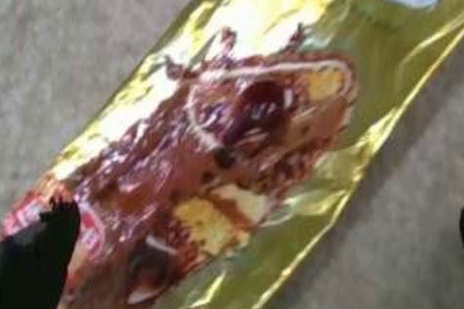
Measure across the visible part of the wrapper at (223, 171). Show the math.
Physical size ≈ 6.4 cm
Edge pixels: (120, 89), (314, 244)
Size in the image = √((314 − 120)² + (244 − 89)²) = 248 px
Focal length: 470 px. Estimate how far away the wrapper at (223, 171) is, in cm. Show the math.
Depth = focal length × physical size / size in the image = 470 × 6.4 / 248 = 12.1 cm
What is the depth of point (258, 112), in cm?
12.2
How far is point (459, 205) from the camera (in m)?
0.122
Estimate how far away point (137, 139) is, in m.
0.128
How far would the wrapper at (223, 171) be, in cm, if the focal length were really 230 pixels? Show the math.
Depth = focal length × physical size / size in the image = 230 × 6.4 / 248 = 5.9 cm
